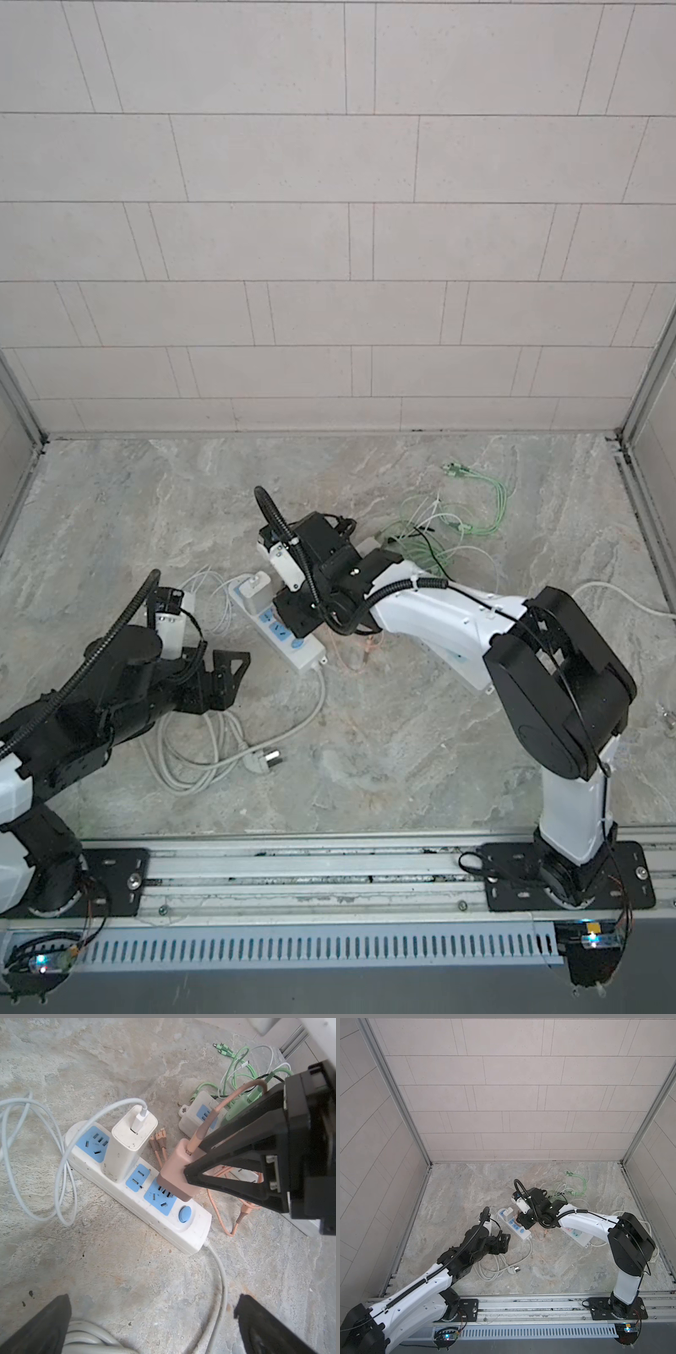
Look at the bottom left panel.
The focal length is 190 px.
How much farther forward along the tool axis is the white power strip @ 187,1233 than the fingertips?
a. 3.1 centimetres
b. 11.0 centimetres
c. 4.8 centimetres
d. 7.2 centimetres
b.
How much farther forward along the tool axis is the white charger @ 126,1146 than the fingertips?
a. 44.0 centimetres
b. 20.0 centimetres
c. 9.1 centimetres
c.
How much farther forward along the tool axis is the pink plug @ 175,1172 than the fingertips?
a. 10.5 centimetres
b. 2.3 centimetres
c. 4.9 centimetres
a.
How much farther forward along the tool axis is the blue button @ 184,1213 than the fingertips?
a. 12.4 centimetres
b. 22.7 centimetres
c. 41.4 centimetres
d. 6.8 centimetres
a.
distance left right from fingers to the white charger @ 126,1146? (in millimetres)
20 millimetres to the left
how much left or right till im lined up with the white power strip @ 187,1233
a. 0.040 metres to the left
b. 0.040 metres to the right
b.
